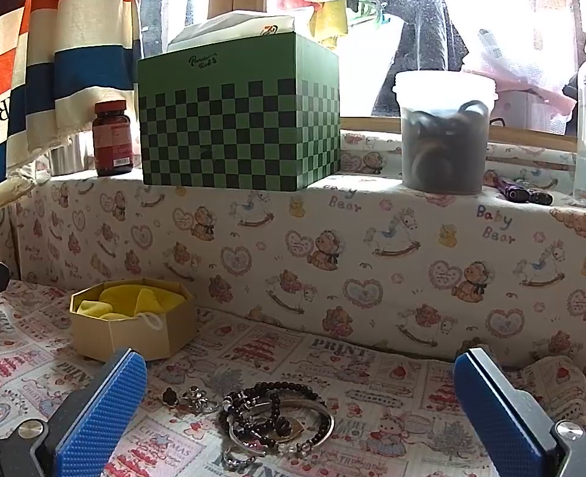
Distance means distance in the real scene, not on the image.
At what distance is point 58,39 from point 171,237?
0.315m

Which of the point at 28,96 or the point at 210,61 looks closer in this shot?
the point at 210,61

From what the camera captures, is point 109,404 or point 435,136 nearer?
point 109,404

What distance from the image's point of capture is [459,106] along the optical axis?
0.881 feet

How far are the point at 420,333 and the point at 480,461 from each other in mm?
147

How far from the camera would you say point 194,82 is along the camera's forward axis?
0.306 meters

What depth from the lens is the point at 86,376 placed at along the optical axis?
259 millimetres

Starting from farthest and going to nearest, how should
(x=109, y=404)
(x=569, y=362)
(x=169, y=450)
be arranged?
(x=569, y=362) → (x=169, y=450) → (x=109, y=404)

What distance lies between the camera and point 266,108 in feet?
0.948

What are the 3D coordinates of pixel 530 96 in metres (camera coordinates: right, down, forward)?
(0.310, -0.188, 0.387)

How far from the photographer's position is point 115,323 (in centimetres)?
27.0

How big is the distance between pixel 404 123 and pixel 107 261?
1.339 feet

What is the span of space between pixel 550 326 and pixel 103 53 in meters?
0.590

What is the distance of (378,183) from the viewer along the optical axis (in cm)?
33.8

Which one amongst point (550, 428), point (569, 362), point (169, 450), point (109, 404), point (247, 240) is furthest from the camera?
point (247, 240)

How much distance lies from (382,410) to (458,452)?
0.066 metres

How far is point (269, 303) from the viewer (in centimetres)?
37.4

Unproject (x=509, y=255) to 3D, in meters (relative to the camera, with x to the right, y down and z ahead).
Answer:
(0.177, 0.013, 0.266)

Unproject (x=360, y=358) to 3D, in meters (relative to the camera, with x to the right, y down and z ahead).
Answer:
(0.060, 0.109, 0.319)

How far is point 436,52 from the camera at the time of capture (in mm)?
574

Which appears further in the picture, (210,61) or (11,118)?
(11,118)

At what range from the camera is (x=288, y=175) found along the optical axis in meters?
0.301

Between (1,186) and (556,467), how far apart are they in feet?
2.443
